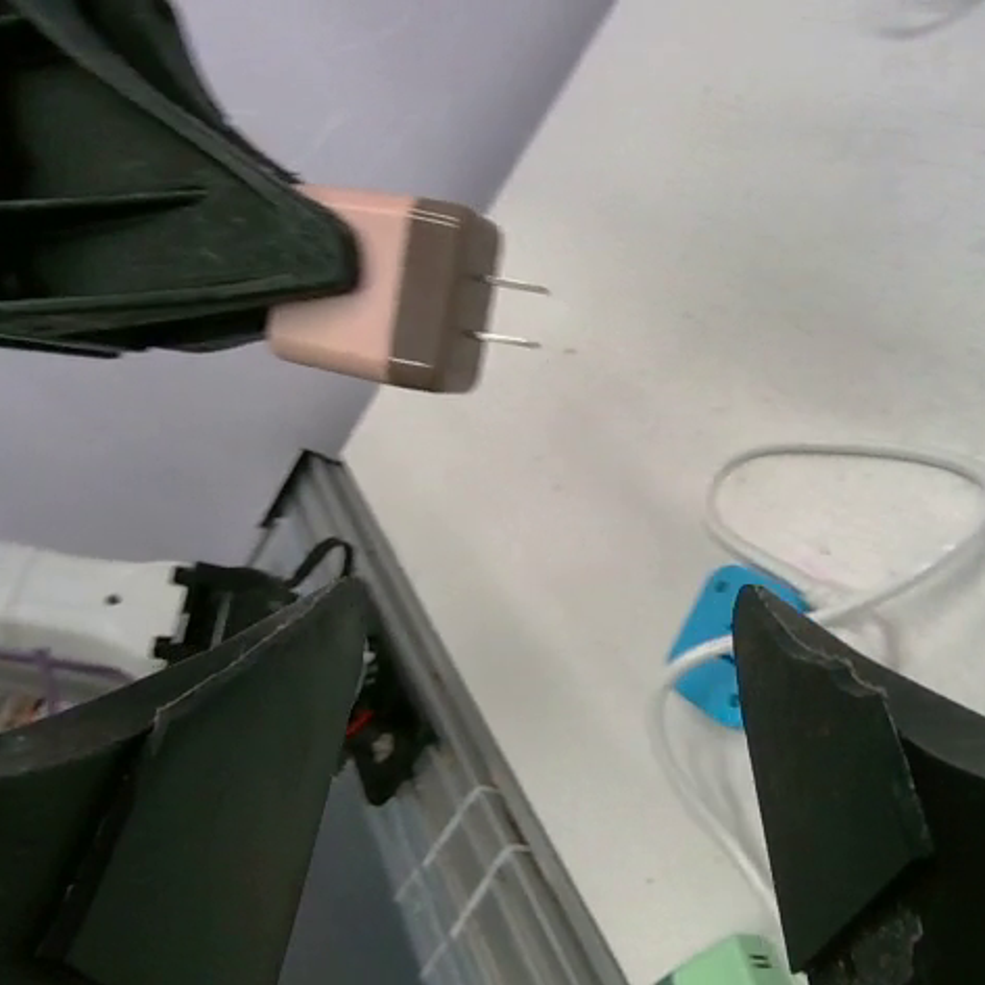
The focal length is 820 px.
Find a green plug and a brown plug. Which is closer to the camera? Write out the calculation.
Green plug: pixel (735, 971), depth ≈ 29.5 cm
Brown plug: pixel (410, 324), depth ≈ 17.8 cm
Depths: 17.8 < 29.5
Closer: brown plug
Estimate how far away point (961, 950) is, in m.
0.066
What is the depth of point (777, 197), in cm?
46.9
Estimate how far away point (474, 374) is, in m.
0.188
